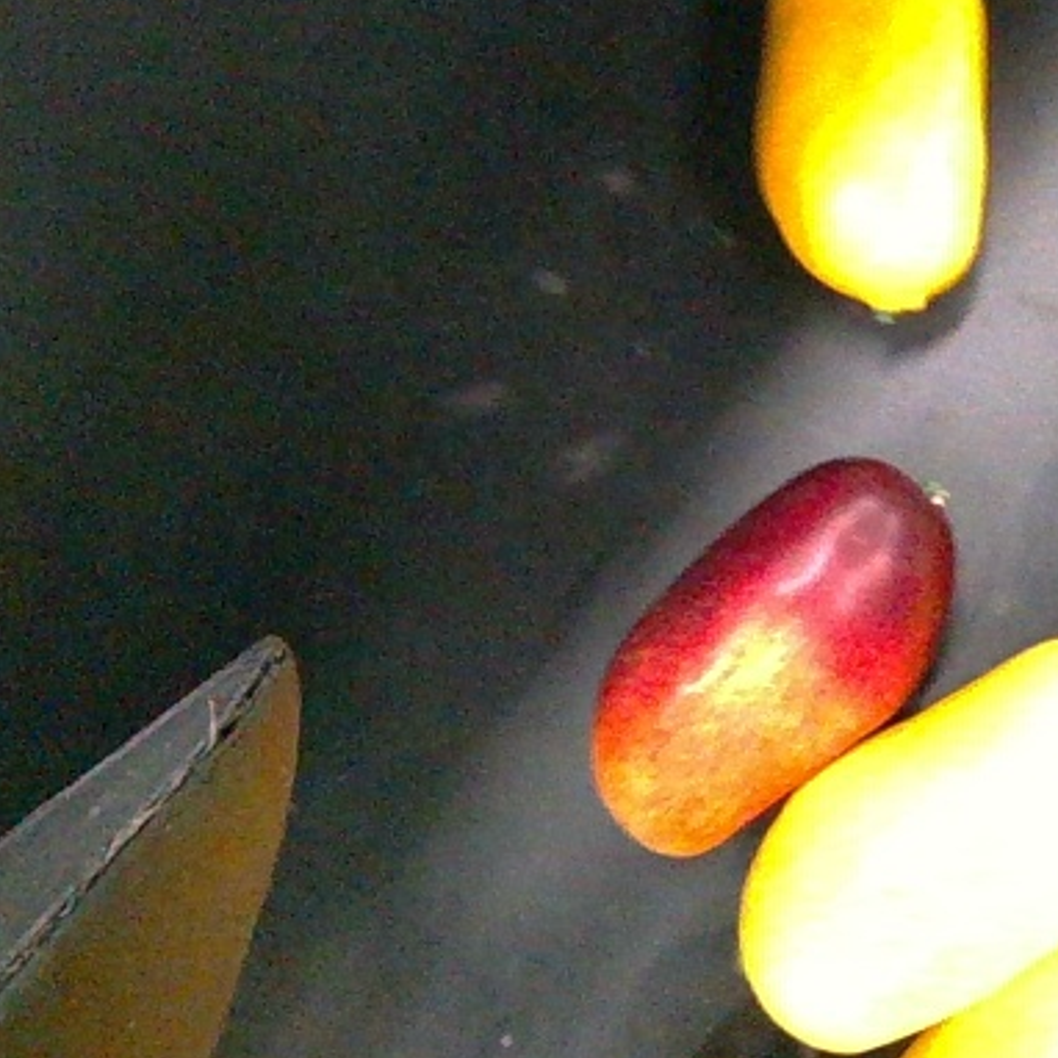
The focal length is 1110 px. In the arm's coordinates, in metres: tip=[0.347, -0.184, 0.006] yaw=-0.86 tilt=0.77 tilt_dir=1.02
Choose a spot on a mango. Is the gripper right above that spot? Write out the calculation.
Mango: at (956, 848)
Where the gripper would land: (891, 676)
Error right in the picture: about 0.014 m
Error up in the picture: about -0.036 m
Picture right, in the arm's axes = (cos(yaw), sin(yaw)) = (cos(-0.86), sin(-0.86)) = (0.652, -0.758)
Picture up, in the arm's axes = (-sin(yaw), cos(yaw)) = (0.758, 0.652)
Move = error right * picture right + error up * picture up = 0.014 * (0.652, -0.758) + (-0.036) * (0.758, 0.652) = (-0.018, -0.034) m
Goal = tip + move = (0.347, -0.184) + (-0.018, -0.034) = (0.329, -0.218) m
Length of the move = sqrt((-0.018)^2 + (-0.034)^2) = 0.038 m
Lined up (within 0.02 m)? 0.038 >= 0.02, so no
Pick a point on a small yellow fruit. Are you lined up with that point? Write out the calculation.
Small yellow fruit: at (871, 78)
Where the gripper would land: (891, 676)
Error right in the picture: about -0.001 m
Error up in the picture: about 0.145 m
Picture right, in the arm's axes = (cos(yaw), sin(yaw)) = (cos(-0.86), sin(-0.86)) = (0.652, -0.758)
Picture up, in the arm's axes = (-sin(yaw), cos(yaw)) = (0.758, 0.652)
Move = error right * picture right + error up * picture up = -0.001 * (0.652, -0.758) + 0.145 * (0.758, 0.652) = (0.109, 0.095) m
Goal = tip + move = (0.347, -0.184) + (0.109, 0.095) = (0.456, -0.089) m
Length of the move = sqrt(0.109^2 + 0.095^2) = 0.145 m
Lined up (within 0.02 m)? 0.145 >= 0.02, so no
